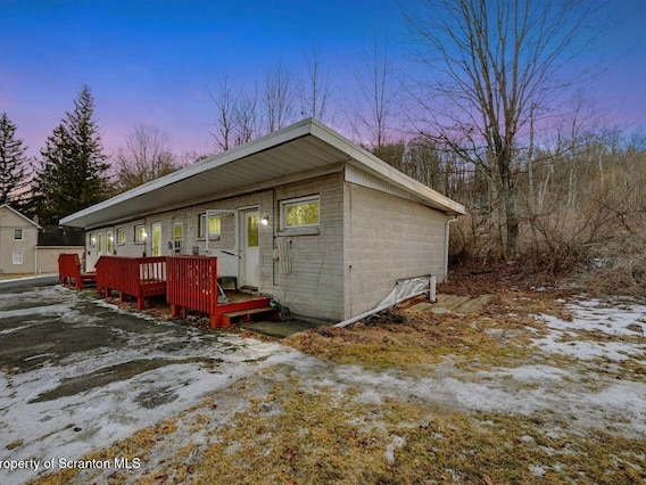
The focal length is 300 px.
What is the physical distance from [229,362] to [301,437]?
6.18 ft

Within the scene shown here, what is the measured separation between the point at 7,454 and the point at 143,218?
1099 centimetres

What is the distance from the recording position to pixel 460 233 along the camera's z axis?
1275cm

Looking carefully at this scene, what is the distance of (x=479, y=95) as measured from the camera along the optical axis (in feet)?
41.1

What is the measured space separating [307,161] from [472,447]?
440cm

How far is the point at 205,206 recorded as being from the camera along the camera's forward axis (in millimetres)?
8483

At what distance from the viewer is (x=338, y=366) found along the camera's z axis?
372cm

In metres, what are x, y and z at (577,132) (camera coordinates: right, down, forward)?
(12.60, -5.47, 15.82)

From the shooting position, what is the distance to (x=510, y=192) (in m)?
11.7

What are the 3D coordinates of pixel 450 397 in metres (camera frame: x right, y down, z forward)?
(1.17, 1.44, 2.88)

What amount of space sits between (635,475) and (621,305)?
6.48 metres

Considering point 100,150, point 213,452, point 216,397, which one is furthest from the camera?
point 100,150

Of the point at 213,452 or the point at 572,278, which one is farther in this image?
the point at 572,278

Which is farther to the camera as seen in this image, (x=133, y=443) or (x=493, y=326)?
(x=493, y=326)

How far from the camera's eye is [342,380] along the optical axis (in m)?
3.26

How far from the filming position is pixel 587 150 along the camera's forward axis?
589 inches

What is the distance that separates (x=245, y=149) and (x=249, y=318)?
3.24 meters

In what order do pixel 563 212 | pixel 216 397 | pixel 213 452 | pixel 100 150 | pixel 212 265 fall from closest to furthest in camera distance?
pixel 213 452
pixel 216 397
pixel 212 265
pixel 563 212
pixel 100 150

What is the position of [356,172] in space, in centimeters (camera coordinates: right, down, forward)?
(59, -128, 561)

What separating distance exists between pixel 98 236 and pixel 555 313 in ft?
63.8

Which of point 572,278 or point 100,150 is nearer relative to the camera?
point 572,278

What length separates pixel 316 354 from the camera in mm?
4137

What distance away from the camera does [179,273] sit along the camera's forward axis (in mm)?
6125
